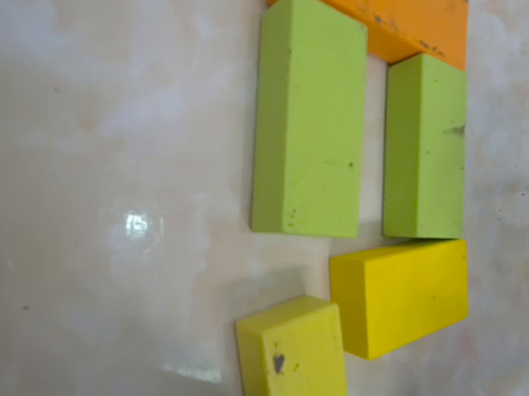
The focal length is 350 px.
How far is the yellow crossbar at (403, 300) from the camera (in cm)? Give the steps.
Physical size: about 3.2 cm
Opposite edges: (393, 245), (412, 341)
Size in the image = sqrt((412 - 393)^2 + (341 - 245)^2) = 98 px
Depth = focal length * physical size / size in the image = 350 * 3.2 / 98 = 11.4 cm
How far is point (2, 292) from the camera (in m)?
0.071
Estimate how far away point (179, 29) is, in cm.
8.9
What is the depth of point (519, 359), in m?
0.196
